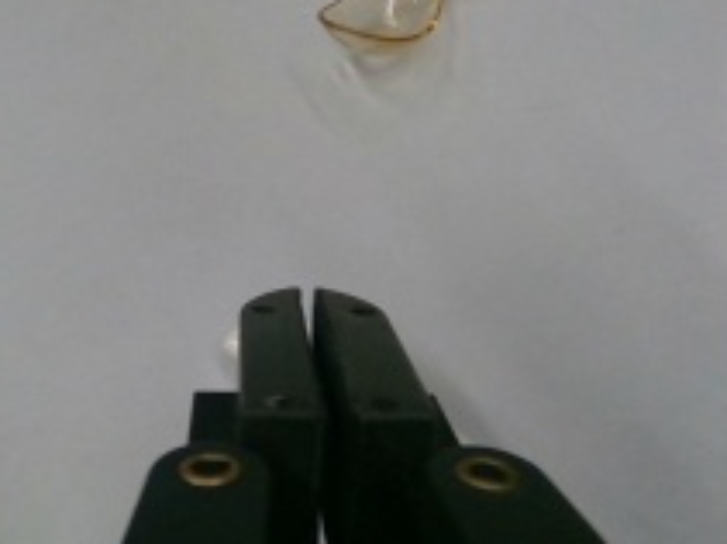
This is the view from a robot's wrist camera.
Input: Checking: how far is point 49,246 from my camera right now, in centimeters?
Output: 16.8 cm
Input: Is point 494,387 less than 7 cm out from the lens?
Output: no
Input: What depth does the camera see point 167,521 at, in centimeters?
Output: 5.7 cm
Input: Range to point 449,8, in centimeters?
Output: 20.7 cm
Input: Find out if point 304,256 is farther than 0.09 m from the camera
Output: yes
